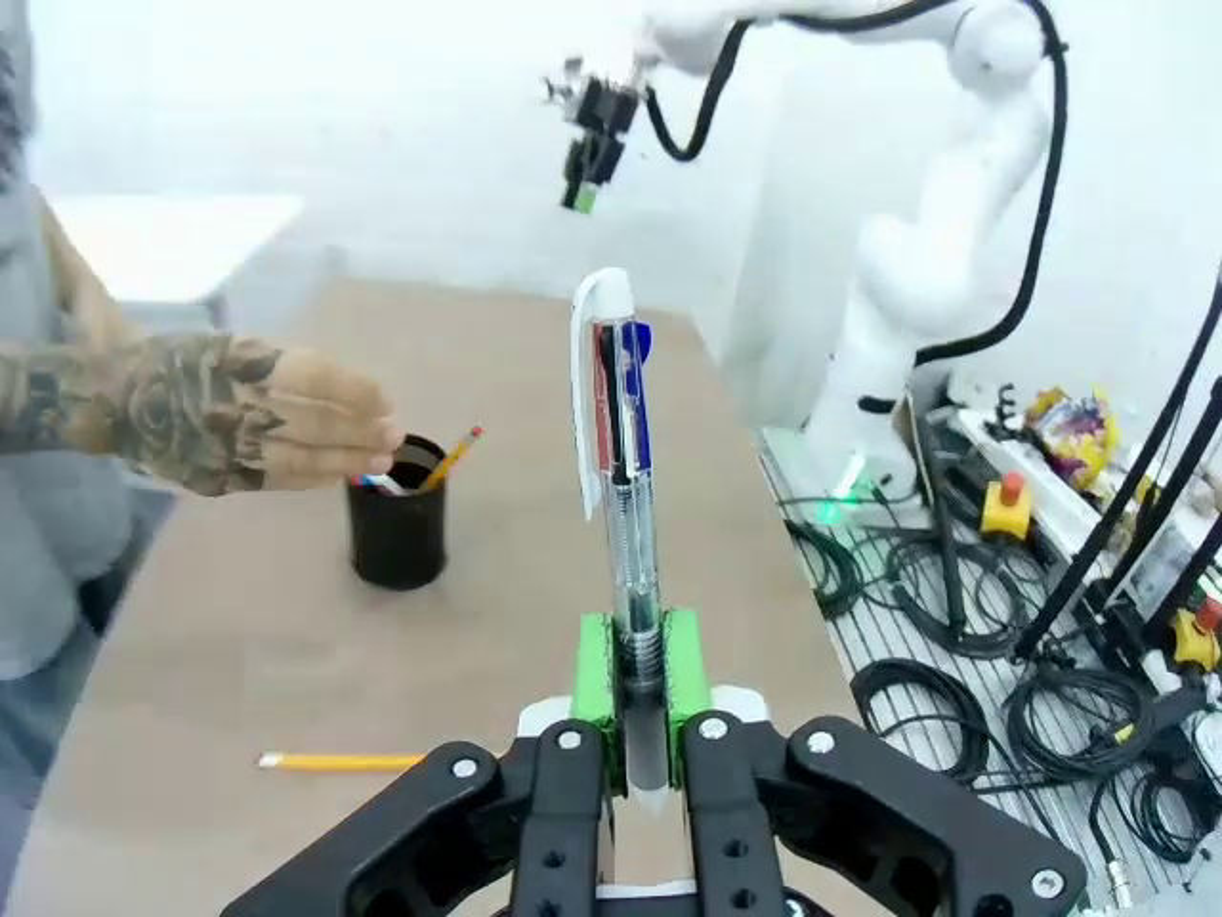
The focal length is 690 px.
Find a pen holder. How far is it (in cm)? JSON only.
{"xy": [396, 530], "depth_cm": 49.7}
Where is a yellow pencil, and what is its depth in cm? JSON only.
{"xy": [434, 478], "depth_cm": 49.7}
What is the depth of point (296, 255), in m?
1.824
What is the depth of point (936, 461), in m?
1.105
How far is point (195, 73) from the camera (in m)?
1.430
